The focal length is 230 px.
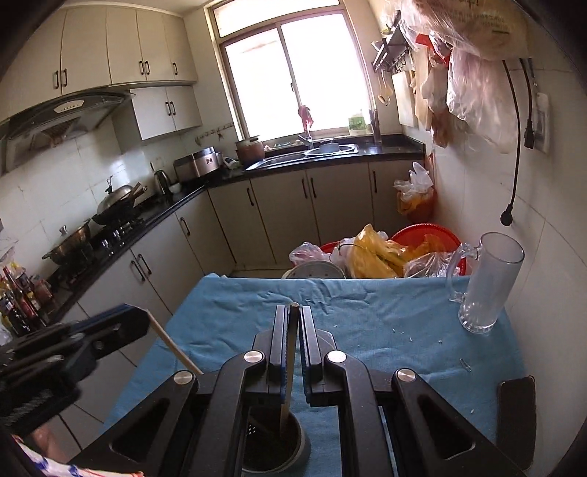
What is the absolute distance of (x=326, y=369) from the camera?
0.075 metres

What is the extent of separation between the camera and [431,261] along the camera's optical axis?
64.2 centimetres

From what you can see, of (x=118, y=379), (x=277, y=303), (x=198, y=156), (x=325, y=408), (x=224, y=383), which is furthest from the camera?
(x=198, y=156)

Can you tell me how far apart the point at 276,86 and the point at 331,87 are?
462mm

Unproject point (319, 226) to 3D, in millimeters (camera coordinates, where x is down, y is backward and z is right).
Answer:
(-174, -1451, 194)

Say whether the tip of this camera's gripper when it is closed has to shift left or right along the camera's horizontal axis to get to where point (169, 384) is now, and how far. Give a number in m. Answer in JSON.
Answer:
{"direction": "left", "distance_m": 0.041}

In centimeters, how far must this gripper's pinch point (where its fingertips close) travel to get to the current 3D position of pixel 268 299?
33.6

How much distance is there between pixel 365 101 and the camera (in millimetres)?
1398

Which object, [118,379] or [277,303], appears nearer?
[277,303]

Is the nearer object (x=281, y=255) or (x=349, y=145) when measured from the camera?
(x=349, y=145)

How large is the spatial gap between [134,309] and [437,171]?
46.34 inches

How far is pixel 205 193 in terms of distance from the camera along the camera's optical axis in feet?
4.840

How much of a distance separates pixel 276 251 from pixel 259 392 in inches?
63.46

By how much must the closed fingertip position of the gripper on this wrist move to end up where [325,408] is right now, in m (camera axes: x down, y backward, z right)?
(0.172, -0.120, 0.048)

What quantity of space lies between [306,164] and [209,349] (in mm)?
1129

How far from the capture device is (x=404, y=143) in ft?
4.003

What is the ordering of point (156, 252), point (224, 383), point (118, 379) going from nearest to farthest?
1. point (224, 383)
2. point (118, 379)
3. point (156, 252)

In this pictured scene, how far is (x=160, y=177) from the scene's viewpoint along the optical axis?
1.523 m

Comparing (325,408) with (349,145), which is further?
(349,145)

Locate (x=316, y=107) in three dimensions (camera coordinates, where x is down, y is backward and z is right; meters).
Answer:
(-1.191, -1.546, 0.223)

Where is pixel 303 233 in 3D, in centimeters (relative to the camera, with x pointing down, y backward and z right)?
(-13.6, -151.3, 9.5)

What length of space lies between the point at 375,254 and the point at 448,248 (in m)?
0.274

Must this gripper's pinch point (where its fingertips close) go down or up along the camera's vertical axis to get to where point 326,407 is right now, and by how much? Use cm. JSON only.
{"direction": "down", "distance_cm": 17.1}

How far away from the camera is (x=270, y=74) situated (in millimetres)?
1451

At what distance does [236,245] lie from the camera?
5.695 ft

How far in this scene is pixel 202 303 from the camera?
48.4 cm

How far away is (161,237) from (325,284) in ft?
3.370
